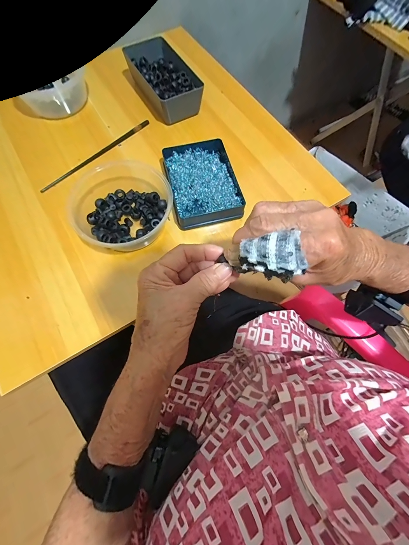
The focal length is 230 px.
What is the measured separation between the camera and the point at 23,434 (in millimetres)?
660

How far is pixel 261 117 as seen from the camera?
0.472m

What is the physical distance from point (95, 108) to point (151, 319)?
49.7cm

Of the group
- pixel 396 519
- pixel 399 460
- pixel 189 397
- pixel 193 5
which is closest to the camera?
pixel 396 519

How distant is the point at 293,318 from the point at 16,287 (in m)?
0.405

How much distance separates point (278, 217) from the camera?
18.6 centimetres

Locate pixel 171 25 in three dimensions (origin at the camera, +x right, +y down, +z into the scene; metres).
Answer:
(-0.082, -0.609, 0.574)

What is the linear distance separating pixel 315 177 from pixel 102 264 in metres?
0.391

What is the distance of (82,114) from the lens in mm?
464

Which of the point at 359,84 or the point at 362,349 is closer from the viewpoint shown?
the point at 362,349

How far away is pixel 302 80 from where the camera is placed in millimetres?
961

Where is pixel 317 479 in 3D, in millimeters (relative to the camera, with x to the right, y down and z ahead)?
(77, 142, 159)

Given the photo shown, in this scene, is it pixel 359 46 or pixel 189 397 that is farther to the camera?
pixel 359 46

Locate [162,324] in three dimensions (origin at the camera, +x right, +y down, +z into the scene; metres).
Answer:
(-0.035, 0.043, 0.192)

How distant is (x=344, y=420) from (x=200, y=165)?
387mm

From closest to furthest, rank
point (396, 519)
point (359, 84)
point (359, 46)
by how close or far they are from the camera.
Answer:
point (396, 519) < point (359, 46) < point (359, 84)

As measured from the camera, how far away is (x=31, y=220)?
1.250ft

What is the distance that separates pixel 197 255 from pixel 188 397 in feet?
0.538

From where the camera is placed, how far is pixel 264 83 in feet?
2.713

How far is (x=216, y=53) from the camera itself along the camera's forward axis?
652 millimetres

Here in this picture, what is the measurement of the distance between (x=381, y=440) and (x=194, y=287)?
0.182 m

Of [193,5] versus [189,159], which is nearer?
[189,159]

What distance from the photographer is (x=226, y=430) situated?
0.220 m
